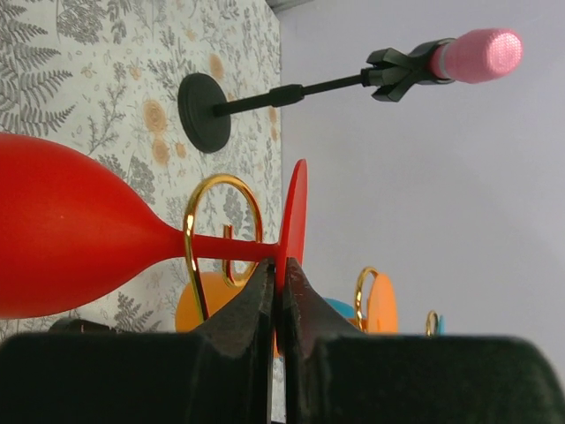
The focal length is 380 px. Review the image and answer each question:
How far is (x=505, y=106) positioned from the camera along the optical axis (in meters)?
0.631

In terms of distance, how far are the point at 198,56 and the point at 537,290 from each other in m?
0.610

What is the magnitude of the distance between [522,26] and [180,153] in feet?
1.973

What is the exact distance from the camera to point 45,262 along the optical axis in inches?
5.26

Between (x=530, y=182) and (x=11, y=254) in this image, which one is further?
(x=530, y=182)

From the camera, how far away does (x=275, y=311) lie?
9.0cm

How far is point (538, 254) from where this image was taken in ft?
1.906

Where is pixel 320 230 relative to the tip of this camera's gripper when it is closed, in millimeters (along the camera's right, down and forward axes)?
(75, 16, 584)

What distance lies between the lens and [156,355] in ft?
0.106

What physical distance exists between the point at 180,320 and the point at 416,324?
45.5cm

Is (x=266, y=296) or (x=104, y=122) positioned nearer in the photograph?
(x=266, y=296)

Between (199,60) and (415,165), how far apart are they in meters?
0.400

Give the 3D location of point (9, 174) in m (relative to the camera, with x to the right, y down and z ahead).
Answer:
(-0.096, -0.013, 0.132)

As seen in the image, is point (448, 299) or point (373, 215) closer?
point (448, 299)

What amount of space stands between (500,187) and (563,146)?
10.7 centimetres

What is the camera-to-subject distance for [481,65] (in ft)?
1.035

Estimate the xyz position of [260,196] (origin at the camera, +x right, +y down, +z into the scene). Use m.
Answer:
(-0.039, -0.028, 0.690)

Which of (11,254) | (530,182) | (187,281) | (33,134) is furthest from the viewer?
(530,182)

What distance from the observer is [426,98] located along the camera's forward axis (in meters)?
0.686

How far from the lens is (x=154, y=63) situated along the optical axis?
1.491 feet

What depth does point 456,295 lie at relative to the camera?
2.030 ft

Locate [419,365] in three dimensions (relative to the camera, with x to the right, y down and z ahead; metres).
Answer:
(0.011, 0.013, 0.032)

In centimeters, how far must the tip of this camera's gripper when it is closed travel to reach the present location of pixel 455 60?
28.8

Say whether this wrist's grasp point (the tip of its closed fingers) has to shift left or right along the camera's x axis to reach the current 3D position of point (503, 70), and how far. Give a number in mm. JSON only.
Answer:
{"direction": "right", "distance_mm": 183}

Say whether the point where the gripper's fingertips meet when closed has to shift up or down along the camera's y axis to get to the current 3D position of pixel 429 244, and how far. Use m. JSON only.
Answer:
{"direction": "down", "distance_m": 0.035}

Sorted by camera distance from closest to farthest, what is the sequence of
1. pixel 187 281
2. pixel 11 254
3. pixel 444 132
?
pixel 11 254 < pixel 187 281 < pixel 444 132

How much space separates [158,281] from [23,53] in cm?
25.1
